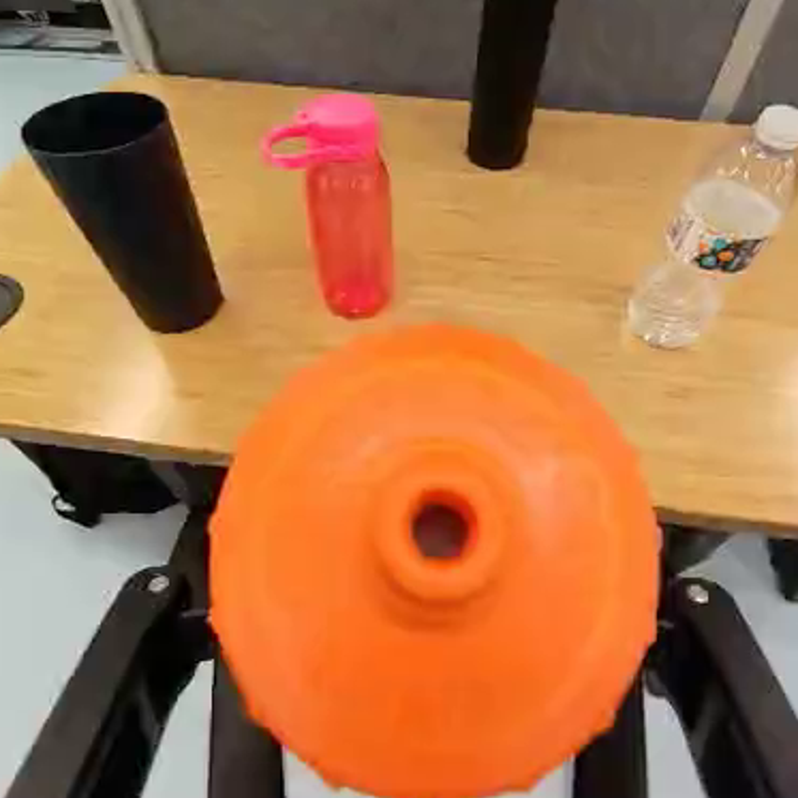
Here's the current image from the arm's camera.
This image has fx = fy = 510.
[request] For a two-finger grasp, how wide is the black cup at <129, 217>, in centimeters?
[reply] 7.8
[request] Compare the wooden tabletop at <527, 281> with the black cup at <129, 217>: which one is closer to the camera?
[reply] black cup
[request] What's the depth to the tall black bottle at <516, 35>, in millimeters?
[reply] 510
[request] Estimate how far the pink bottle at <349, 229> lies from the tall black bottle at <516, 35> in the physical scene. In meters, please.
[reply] 0.299
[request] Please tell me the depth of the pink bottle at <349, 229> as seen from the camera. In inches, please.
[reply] 15.1
